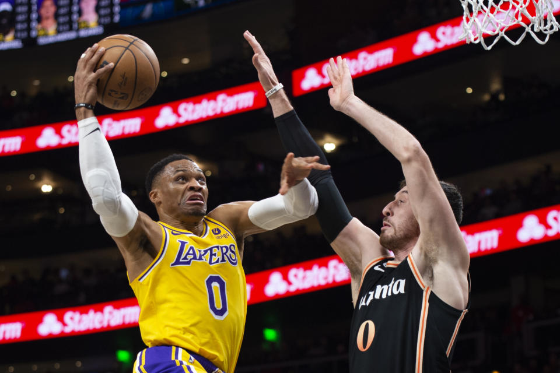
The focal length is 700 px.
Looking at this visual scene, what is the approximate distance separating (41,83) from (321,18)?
10.2 metres

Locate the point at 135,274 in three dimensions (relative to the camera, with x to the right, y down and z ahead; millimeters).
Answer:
(-759, 462, 3666)

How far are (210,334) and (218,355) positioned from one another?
0.37 feet

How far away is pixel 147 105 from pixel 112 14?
2435mm

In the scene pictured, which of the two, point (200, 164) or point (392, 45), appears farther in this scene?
point (200, 164)

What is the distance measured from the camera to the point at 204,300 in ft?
12.0

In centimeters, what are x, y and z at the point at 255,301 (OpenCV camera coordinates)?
(-49, 231, 1406)

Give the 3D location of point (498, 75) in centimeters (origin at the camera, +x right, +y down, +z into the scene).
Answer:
(543, -276, 1733)

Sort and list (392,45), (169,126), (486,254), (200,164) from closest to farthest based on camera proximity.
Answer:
(486,254)
(392,45)
(169,126)
(200,164)

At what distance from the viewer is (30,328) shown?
1602 cm

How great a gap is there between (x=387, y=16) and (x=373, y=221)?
5.15m

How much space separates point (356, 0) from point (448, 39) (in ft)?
19.4

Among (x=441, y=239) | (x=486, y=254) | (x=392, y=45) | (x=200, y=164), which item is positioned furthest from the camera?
(x=200, y=164)

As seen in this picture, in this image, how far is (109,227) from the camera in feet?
11.4

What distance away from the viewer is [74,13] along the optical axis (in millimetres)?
17922

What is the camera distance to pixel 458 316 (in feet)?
10.9

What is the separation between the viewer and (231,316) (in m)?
3.71

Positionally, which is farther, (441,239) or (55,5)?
(55,5)

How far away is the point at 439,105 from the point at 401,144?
16039 millimetres

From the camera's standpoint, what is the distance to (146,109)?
1750 centimetres

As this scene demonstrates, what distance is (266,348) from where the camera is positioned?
17.3m

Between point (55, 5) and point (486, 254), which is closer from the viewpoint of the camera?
point (486, 254)

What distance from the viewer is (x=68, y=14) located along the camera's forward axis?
18.0 m
